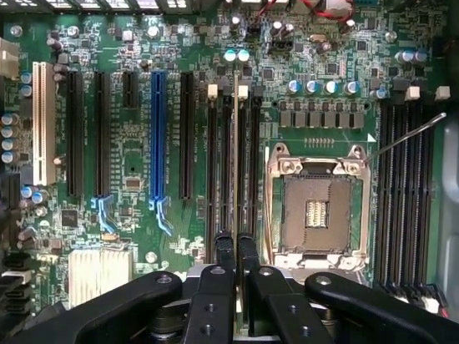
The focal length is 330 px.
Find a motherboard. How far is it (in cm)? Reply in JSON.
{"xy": [158, 133], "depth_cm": 23.6}
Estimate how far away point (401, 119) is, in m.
0.23
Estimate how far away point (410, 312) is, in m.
0.08
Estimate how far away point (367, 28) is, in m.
0.23
